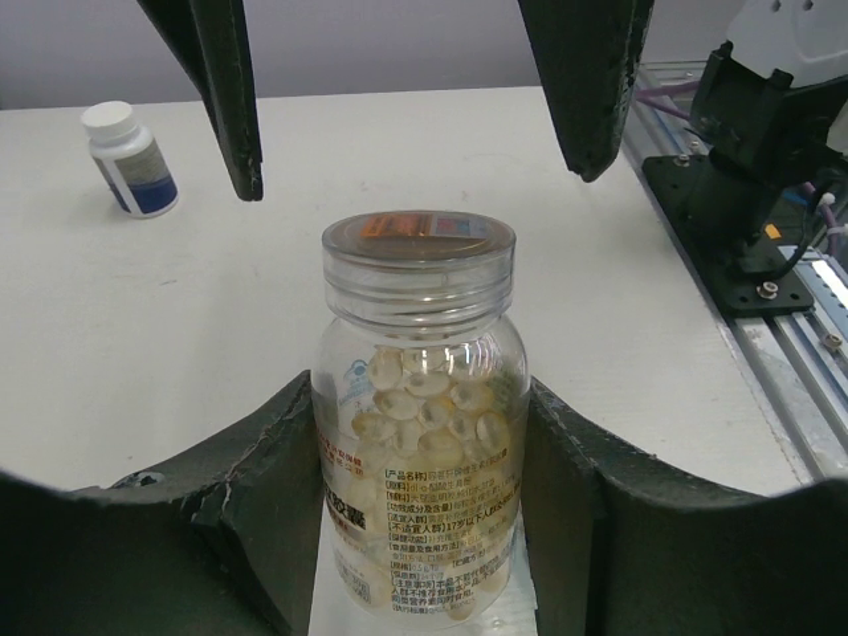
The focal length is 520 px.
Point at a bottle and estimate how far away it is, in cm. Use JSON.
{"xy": [422, 376], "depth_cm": 9.8}
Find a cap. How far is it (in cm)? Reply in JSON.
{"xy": [110, 119], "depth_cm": 40.1}
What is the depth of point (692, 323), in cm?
37.7
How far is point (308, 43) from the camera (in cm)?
59.5
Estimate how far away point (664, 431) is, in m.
0.324
